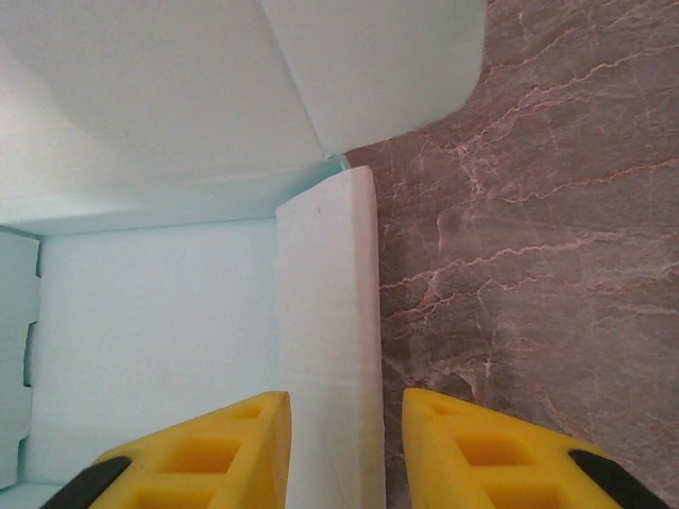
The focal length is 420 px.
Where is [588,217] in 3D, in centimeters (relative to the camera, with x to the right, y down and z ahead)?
(7.7, -1.2, 12.7)

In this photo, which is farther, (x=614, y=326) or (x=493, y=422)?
(x=614, y=326)

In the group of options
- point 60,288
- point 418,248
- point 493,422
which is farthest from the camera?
point 60,288

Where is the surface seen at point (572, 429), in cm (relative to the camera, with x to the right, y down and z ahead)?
(6.8, 5.1, 12.0)

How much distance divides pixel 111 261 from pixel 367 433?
4.91 inches

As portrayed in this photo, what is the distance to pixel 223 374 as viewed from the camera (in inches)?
5.93

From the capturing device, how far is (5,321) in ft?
0.539

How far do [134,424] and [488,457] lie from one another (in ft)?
0.447

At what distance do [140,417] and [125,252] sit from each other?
2.53 inches

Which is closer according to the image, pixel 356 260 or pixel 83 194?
pixel 356 260

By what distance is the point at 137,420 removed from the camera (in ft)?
0.515

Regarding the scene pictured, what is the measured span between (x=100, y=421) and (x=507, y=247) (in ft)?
0.537

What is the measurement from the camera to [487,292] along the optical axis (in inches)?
5.18

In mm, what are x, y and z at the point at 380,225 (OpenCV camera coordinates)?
(14, -10, 144)

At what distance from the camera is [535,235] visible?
0.130 meters

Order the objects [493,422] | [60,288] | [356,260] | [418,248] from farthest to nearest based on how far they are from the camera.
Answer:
[60,288] → [418,248] → [356,260] → [493,422]

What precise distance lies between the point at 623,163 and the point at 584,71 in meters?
0.033

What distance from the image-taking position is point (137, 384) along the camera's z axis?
159 millimetres

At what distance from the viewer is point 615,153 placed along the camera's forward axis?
0.419ft

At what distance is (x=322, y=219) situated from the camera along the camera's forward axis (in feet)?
0.403

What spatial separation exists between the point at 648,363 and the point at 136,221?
0.583 feet

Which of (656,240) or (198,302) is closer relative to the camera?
(656,240)

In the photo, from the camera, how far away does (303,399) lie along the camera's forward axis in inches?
5.08
